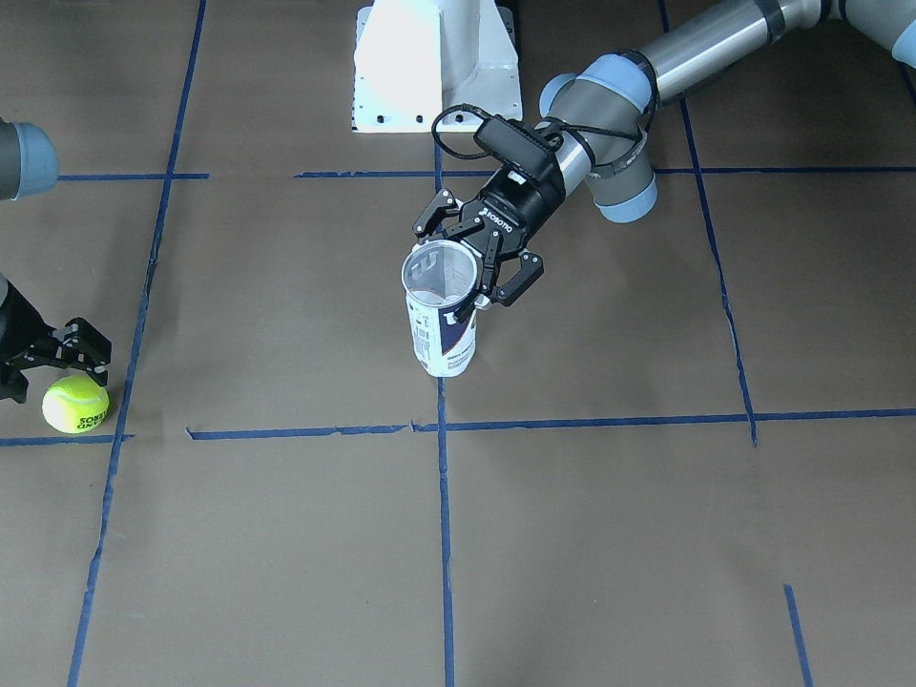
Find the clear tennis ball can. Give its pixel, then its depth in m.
(439, 275), 0.739 m
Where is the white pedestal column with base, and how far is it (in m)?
(416, 61), 1.004 m
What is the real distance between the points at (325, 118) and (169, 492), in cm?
59.5
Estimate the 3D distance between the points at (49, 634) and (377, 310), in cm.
52.3
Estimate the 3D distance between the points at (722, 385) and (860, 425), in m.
0.181
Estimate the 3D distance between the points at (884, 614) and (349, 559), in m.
0.626
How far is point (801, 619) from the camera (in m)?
0.757
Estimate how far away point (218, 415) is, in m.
0.826
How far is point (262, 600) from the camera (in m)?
0.745
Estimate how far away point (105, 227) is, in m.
0.930
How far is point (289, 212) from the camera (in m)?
0.956
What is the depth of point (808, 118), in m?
1.071
